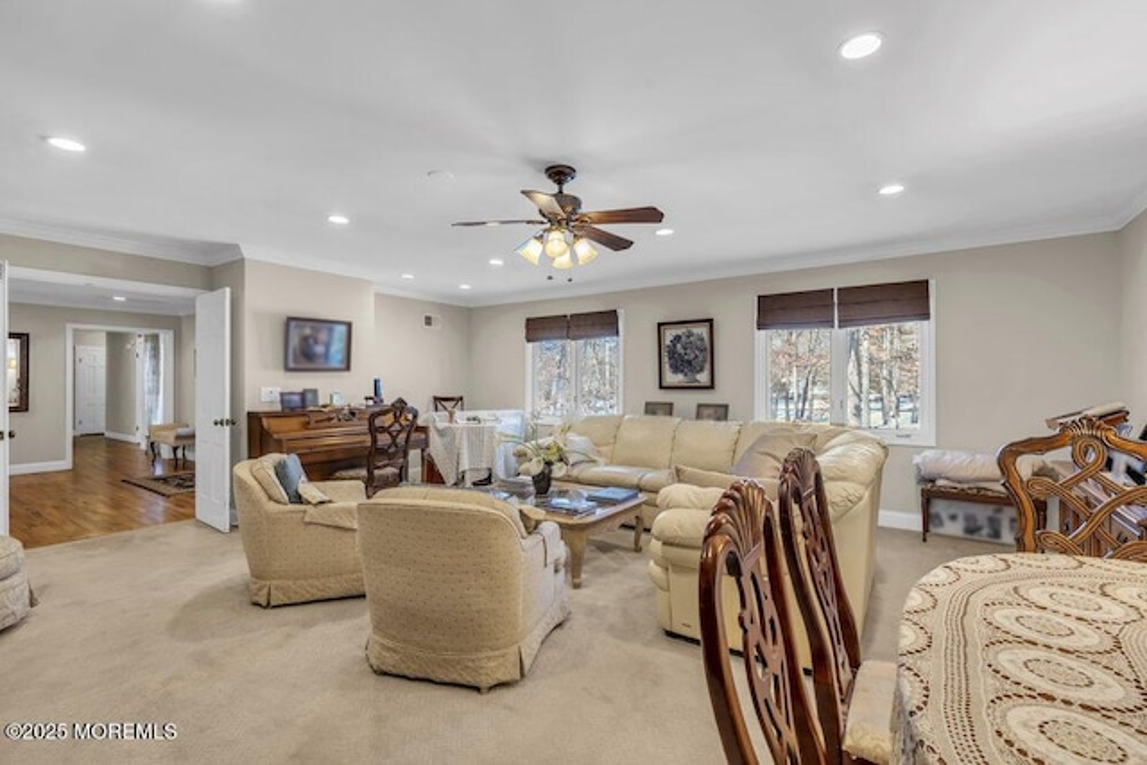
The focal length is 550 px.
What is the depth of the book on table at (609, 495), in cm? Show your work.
Edge pixels: (586, 496), (638, 496)
True span ≈ 38.2 cm
Span in the image = 638 - 586 = 52 px
Distance from the camera = focal length * true span / span in the image = 550 * 38.2 / 52 = 404.0 cm
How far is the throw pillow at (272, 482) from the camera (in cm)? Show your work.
Edge pixels: (275, 453), (275, 502)
True span ≈ 28.6 cm
Span in the image = 502 - 453 = 49 px
Distance from the camera = focal length * true span / span in the image = 550 * 28.6 / 49 = 321.0 cm
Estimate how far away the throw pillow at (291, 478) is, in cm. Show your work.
Edge pixels: (283, 455), (301, 503)
True span ≈ 31.2 cm
Span in the image = sqrt((301 - 283)^2 + (503 - 455)^2) = 51 px
Distance from the camera = focal length * true span / span in the image = 550 * 31.2 / 51 = 336.5 cm
